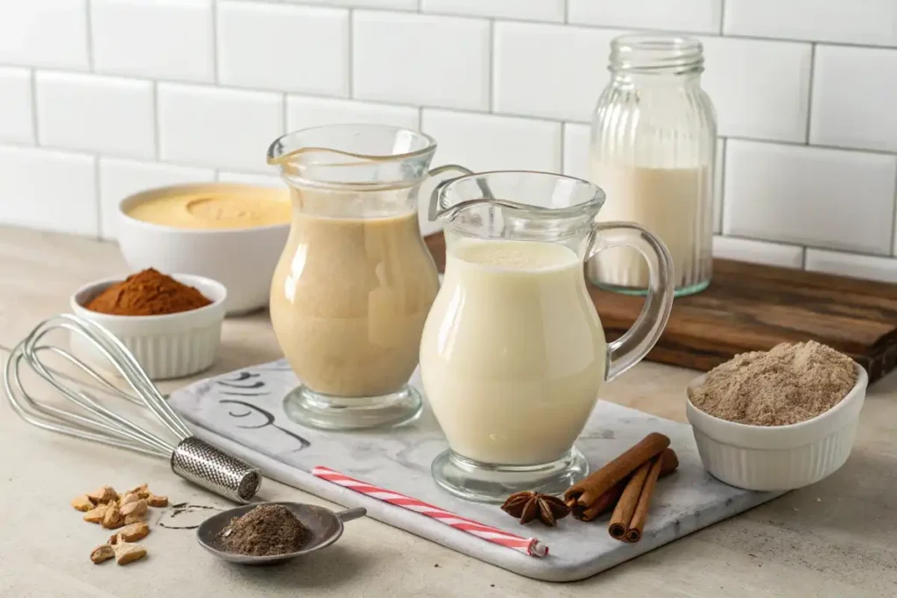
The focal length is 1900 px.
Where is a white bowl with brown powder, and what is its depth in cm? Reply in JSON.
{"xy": [778, 416], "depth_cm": 95.9}
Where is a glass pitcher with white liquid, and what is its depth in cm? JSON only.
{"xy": [525, 330], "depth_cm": 93.7}
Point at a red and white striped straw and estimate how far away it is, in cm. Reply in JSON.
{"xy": [435, 514], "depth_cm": 94.4}
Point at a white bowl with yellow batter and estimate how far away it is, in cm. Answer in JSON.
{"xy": [210, 235], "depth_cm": 128.0}
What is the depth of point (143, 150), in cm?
155.1
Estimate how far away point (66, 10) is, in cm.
154.8
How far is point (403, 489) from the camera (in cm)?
97.7
